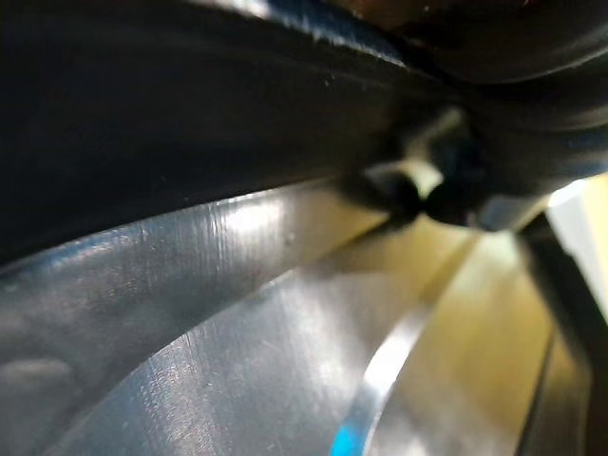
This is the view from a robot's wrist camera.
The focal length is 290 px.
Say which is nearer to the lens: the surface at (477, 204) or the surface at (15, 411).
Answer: The surface at (15, 411).
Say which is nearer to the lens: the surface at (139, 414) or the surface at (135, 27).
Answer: The surface at (135, 27).
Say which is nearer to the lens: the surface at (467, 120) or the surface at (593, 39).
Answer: The surface at (593, 39).
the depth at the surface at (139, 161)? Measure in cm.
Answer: 6.3cm.
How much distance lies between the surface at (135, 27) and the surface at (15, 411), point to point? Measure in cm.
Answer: 7.4cm.
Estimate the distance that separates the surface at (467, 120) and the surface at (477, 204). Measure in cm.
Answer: 3.0cm.
